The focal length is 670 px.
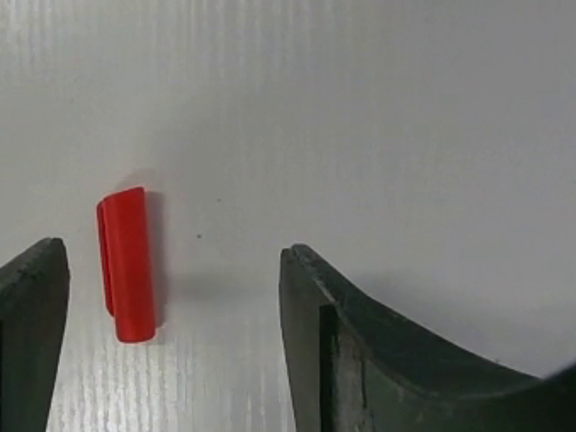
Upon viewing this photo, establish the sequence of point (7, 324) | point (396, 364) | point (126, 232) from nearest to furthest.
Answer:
point (396, 364) < point (7, 324) < point (126, 232)

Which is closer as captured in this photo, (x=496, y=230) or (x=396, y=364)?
(x=396, y=364)

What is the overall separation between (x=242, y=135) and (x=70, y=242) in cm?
5.7

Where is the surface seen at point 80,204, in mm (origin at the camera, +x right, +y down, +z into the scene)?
(-58, -3, 183)

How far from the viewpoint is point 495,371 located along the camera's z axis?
0.265ft

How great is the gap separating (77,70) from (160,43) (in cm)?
2.5

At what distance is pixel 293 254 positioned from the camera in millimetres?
148

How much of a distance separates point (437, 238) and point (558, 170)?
3.4 centimetres

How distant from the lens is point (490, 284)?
18.3 cm

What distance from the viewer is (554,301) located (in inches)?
7.21

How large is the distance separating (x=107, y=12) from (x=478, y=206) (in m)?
0.112

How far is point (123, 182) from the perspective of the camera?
7.17 inches

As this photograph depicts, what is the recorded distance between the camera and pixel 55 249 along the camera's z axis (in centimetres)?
13.8

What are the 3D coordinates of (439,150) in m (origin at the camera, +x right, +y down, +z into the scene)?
(0.039, -0.017, 0.179)

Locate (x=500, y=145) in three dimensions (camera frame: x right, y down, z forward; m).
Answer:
(0.054, -0.018, 0.179)

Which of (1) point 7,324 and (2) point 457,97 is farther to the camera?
(2) point 457,97

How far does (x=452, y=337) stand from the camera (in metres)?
0.185

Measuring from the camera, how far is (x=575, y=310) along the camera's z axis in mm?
183

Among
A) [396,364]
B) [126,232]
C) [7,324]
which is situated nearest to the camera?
[396,364]

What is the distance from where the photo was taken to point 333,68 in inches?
6.98

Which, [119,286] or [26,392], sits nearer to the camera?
[26,392]

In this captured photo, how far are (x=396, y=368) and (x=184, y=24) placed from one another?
126 mm

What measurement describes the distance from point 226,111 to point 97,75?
3.8cm
